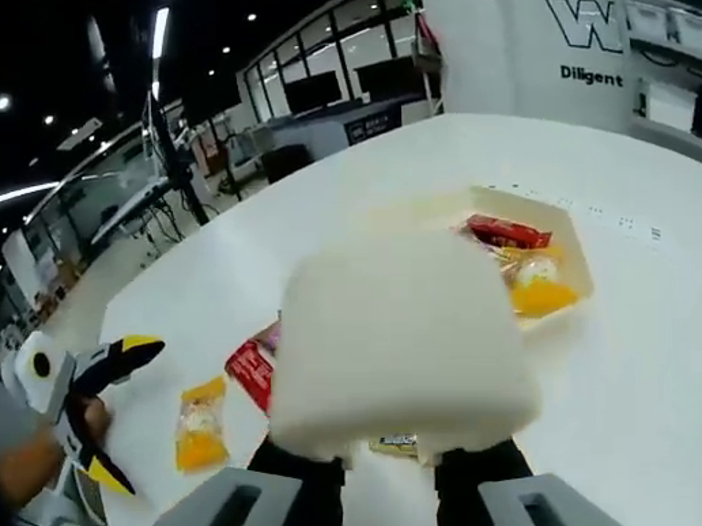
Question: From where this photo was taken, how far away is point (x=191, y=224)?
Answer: Around 320.7 cm.

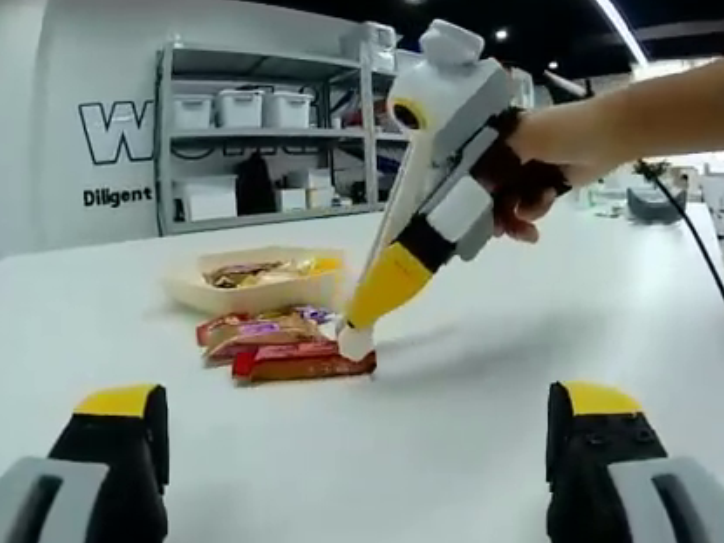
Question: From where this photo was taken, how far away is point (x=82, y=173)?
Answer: Around 195.6 cm.

